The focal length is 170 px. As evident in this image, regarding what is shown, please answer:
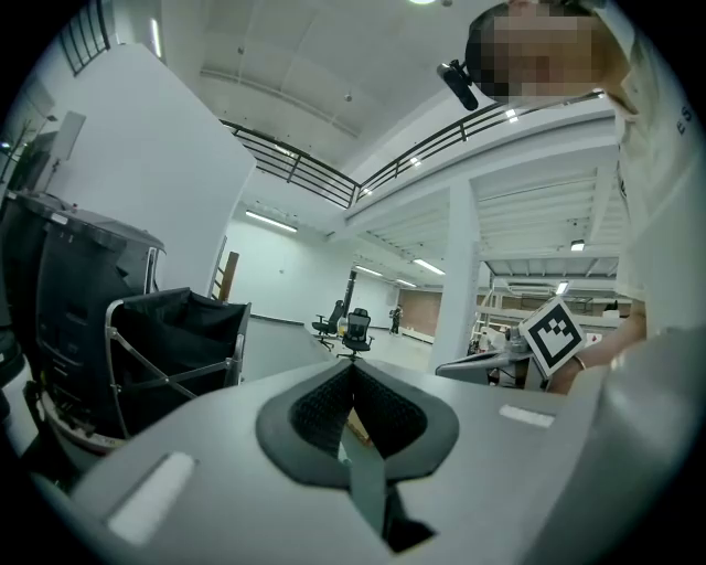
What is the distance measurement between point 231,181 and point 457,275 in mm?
2044

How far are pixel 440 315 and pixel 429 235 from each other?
2.431 m

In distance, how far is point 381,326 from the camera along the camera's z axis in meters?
5.838

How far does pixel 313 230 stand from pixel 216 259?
11.176ft

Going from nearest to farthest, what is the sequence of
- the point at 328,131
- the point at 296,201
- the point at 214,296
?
the point at 214,296
the point at 296,201
the point at 328,131

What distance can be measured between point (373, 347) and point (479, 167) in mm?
4362

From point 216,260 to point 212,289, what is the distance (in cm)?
27.7

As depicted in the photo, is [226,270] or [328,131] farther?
[328,131]

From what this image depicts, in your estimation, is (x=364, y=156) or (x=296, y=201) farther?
(x=364, y=156)

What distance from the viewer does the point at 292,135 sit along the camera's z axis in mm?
4540

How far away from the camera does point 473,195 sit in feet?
4.384

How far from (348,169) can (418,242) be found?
127.62 inches

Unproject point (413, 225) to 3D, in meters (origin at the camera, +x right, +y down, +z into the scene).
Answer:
(1.162, -1.041, 3.035)

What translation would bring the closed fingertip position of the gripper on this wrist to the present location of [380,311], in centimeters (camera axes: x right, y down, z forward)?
(96.1, 110.2, 573.5)

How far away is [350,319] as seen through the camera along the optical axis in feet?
11.760

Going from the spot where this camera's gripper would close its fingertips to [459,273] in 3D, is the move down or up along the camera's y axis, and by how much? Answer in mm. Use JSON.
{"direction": "up", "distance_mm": 106}

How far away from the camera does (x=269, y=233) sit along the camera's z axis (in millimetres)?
3749

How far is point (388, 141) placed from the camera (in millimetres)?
3535

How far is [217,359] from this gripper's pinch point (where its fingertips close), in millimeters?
600

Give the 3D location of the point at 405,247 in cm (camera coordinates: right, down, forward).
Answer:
(136.6, -82.8, 418.8)

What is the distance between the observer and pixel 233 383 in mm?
439

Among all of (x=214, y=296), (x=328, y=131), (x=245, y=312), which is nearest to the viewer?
(x=245, y=312)

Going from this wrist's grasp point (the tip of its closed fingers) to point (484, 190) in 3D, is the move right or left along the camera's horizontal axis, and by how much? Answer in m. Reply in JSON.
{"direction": "right", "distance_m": 1.382}

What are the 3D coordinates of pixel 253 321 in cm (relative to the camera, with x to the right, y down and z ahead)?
(-216.5, 91.9, 325.6)

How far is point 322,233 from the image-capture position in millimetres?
4486

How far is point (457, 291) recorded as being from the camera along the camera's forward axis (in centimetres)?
121.7

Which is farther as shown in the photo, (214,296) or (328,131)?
(328,131)
